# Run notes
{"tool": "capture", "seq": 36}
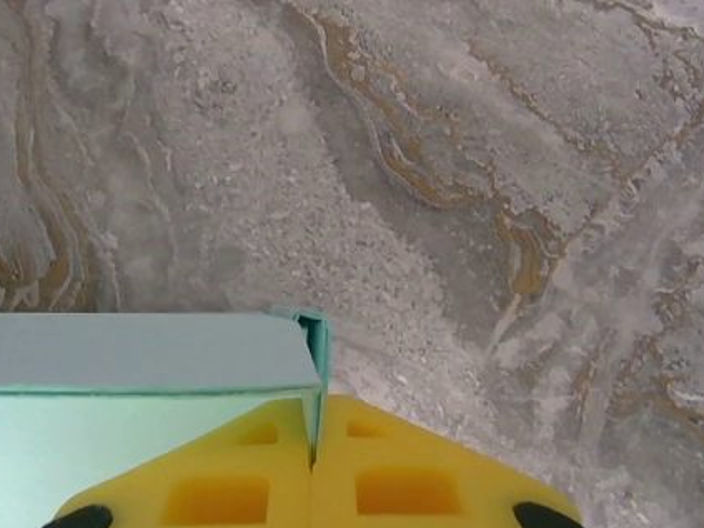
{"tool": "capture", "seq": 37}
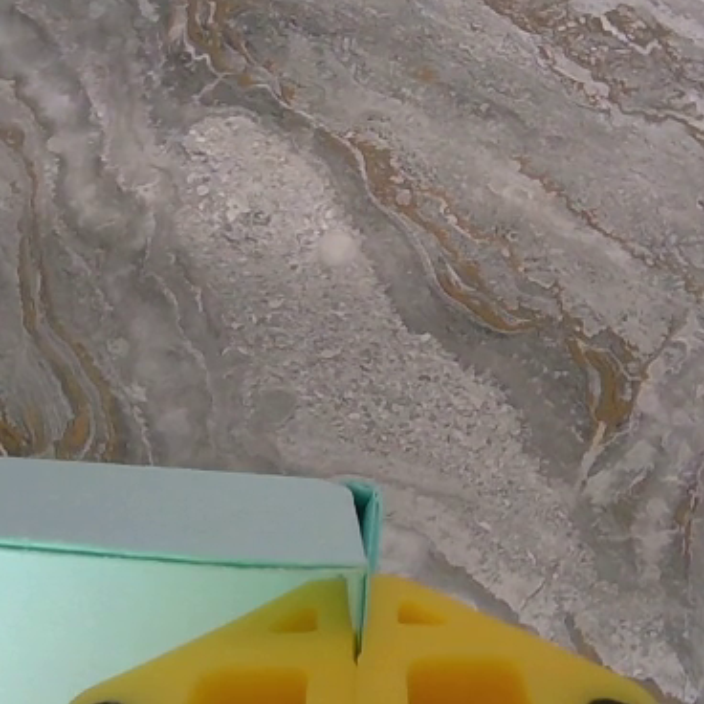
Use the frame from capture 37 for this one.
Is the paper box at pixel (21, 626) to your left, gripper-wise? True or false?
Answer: True.
